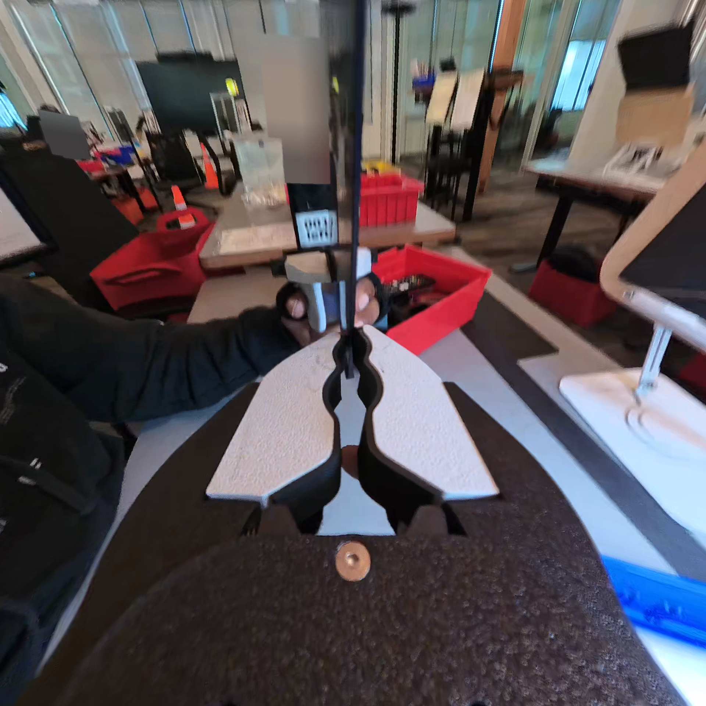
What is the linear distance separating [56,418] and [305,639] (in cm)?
42.3

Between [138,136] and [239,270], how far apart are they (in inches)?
196.68

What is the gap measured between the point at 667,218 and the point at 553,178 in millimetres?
1842

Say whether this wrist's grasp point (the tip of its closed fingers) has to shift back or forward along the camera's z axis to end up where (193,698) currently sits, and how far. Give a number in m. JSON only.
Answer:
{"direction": "back", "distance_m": 0.107}

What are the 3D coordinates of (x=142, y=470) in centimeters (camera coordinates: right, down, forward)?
(-26.9, 15.0, 37.9)

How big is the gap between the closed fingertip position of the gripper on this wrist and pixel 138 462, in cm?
40.3

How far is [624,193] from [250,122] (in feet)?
11.083

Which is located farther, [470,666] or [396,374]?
[396,374]

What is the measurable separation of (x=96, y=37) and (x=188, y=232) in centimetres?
675.7

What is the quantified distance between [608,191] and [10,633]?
238.5cm

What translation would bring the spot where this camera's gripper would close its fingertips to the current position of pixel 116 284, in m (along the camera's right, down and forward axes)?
(-0.625, -0.174, 0.639)

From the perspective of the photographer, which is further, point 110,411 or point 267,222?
point 267,222

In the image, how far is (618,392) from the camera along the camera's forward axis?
0.441m

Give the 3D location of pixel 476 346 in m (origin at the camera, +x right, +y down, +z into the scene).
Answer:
(0.229, -0.012, 0.548)

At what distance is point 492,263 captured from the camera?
8.368 ft

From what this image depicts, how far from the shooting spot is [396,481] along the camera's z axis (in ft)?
0.220

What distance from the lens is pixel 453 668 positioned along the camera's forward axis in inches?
1.53

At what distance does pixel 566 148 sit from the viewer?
4984 millimetres

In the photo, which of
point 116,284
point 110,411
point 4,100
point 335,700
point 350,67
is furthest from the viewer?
point 4,100

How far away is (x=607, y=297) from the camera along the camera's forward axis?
5.527 feet

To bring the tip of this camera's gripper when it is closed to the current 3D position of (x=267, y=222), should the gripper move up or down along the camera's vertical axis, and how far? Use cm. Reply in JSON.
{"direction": "up", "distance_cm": 44.9}

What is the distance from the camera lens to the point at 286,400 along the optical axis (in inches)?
3.45

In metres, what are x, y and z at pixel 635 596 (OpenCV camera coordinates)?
(0.196, 0.169, 0.206)

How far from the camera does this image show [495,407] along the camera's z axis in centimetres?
43.6

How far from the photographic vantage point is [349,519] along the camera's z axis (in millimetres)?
326

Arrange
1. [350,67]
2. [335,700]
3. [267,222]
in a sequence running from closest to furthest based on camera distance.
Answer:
1. [335,700]
2. [350,67]
3. [267,222]

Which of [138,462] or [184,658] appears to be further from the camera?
[138,462]
